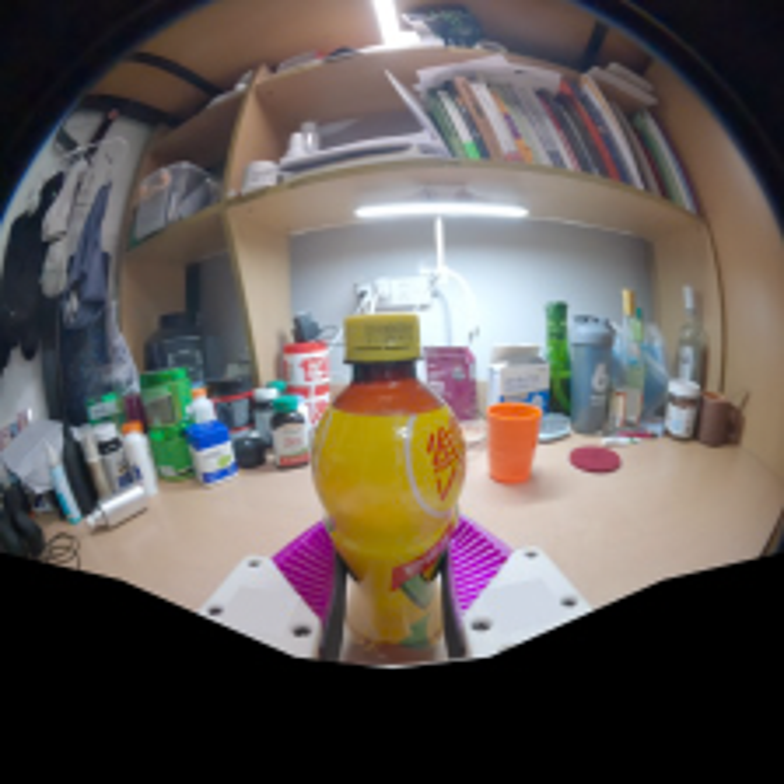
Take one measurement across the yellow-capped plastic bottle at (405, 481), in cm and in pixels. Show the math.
Actual span ≈ 4.7 cm
Edges: (316, 481), (463, 481)
Span in pixels = 463 - 316 = 147 px
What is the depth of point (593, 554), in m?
0.209
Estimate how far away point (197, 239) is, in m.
0.533
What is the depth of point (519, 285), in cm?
73.3
